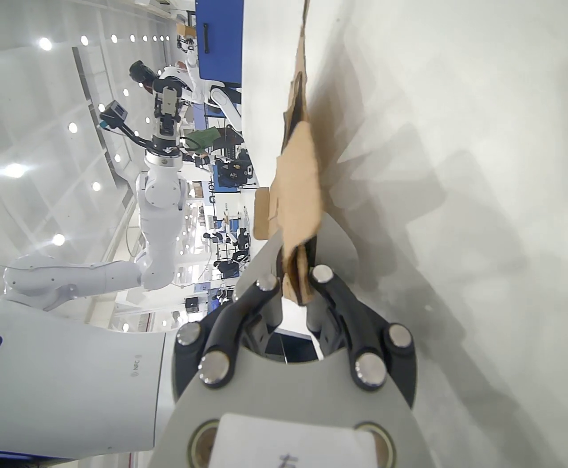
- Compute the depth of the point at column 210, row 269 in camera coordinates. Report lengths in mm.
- 5584 mm.
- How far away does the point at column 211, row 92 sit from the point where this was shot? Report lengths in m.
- 2.391 m.
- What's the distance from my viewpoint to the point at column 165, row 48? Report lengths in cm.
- 581.4 cm.
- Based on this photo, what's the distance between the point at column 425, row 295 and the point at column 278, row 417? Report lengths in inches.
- 2.8 in.
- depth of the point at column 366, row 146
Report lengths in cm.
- 11.7 cm.
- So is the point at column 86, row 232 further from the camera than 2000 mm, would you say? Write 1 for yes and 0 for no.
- 1
